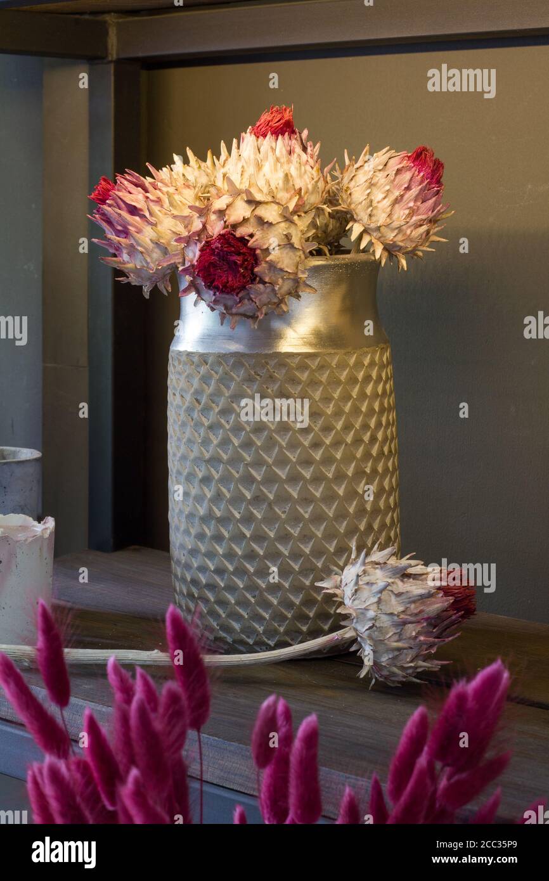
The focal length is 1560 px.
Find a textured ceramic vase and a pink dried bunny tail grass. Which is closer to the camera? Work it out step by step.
Textured ceramic vase: pixel (280, 463), depth: about 113.3 cm
Pink dried bunny tail grass: pixel (189, 677), depth: about 72.7 cm
Comparison: 72.7 < 113.3
Answer: pink dried bunny tail grass
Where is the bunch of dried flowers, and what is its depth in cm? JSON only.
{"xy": [264, 218], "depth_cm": 106.2}
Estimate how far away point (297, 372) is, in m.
1.123
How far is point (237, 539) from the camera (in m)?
1.147
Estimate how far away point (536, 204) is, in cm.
132.9
